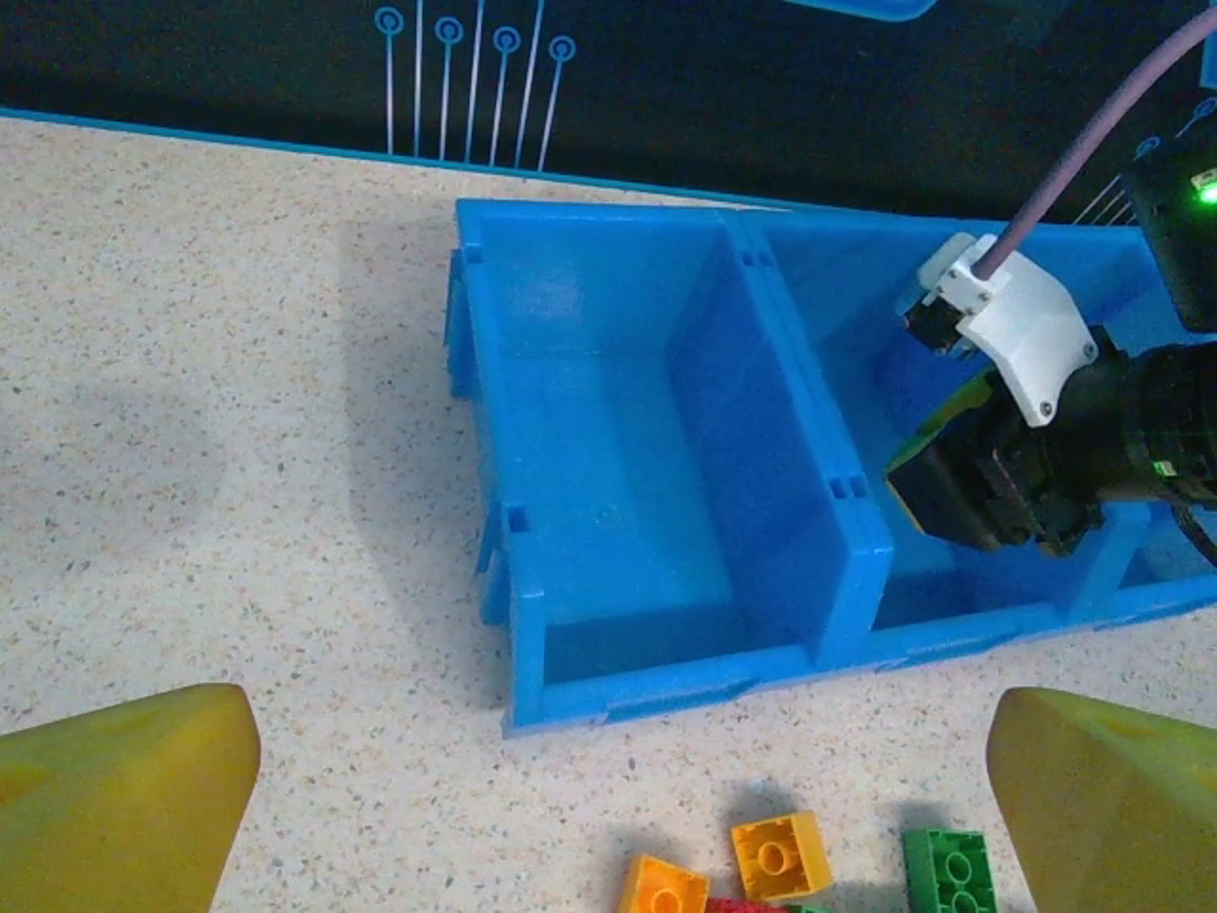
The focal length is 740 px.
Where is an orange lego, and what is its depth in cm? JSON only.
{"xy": [780, 851], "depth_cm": 33.0}
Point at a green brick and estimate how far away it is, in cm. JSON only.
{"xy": [947, 874], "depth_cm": 34.2}
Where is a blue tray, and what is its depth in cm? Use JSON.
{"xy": [698, 385], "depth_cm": 43.4}
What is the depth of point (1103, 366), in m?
0.290
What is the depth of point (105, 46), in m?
0.456
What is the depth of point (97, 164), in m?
0.455
